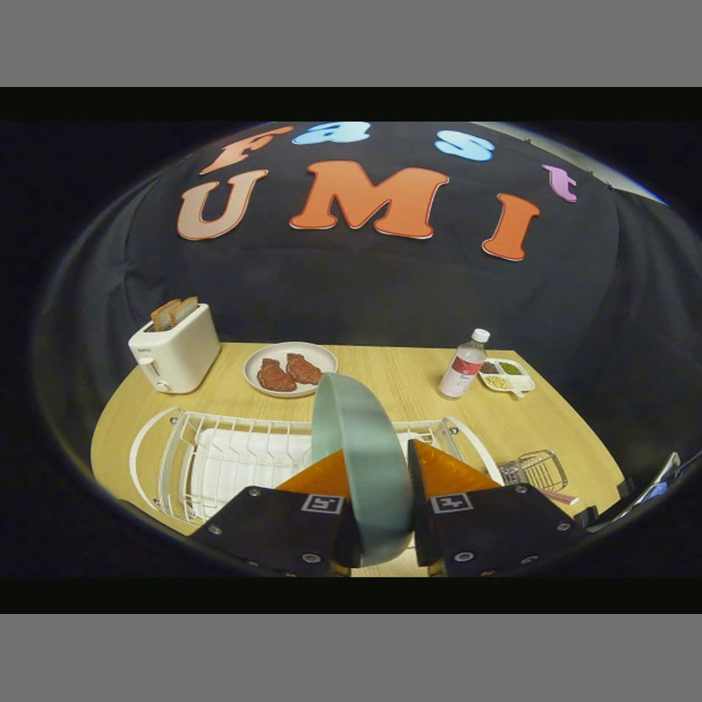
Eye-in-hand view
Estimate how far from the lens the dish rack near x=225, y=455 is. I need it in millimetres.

310mm from the camera.

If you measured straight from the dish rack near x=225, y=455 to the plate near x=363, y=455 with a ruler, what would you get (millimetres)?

It's about 323mm.

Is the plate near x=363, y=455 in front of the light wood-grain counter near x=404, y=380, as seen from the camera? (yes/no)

yes

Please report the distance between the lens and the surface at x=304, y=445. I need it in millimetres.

Approximately 349mm.

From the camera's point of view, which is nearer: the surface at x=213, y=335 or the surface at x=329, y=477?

Closer: the surface at x=329, y=477

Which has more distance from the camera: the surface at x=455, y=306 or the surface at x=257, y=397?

The surface at x=455, y=306.

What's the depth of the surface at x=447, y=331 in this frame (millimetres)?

643mm from the camera.

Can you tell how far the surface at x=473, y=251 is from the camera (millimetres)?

Roughly 503mm.

